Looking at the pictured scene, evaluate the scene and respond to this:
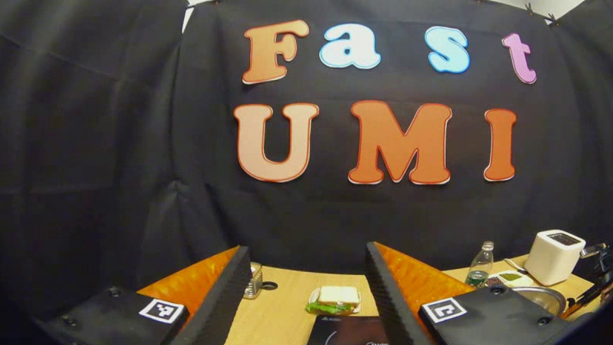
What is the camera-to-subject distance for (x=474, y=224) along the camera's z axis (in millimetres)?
705

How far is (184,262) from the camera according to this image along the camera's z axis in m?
0.868

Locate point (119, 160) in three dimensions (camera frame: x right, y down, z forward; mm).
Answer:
(-564, -14, 592)

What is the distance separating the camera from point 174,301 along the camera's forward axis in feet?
0.261

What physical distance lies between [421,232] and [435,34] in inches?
31.41

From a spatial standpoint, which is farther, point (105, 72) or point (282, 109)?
point (282, 109)

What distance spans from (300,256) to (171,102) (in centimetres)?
83.8

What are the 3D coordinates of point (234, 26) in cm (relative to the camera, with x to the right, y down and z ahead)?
(-30.0, -67.4, 81.7)

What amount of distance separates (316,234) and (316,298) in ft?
0.900

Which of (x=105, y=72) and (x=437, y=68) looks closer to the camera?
(x=105, y=72)

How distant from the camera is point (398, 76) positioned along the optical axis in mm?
713

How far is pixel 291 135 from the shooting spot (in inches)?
31.73

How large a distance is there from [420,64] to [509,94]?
371mm

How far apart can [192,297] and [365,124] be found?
0.743m

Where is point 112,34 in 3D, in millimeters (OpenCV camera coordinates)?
(-609, -449, 464)

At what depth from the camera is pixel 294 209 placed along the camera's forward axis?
840mm

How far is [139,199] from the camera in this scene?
678 mm

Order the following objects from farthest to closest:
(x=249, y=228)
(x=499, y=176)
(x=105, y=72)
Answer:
(x=249, y=228) > (x=499, y=176) > (x=105, y=72)

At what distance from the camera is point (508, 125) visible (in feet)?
2.077

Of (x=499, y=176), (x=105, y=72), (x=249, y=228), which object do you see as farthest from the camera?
(x=249, y=228)

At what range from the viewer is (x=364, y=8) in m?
0.720

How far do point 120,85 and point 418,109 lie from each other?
95.9cm
